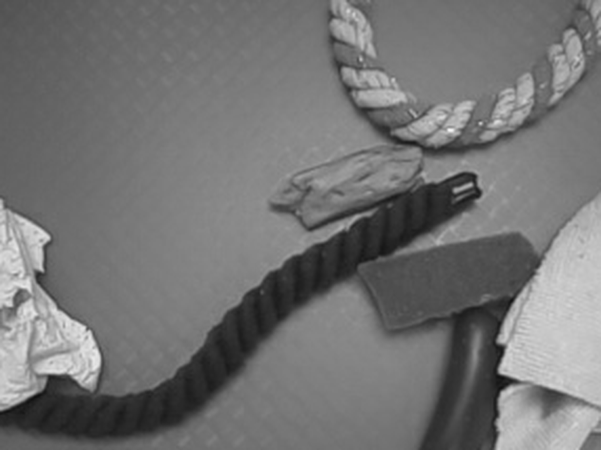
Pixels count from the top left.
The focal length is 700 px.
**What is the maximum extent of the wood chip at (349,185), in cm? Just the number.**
6.4

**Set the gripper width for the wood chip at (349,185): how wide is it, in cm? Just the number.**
2.3

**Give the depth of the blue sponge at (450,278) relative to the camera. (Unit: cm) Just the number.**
27.6

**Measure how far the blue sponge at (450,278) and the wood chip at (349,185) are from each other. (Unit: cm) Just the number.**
5.7

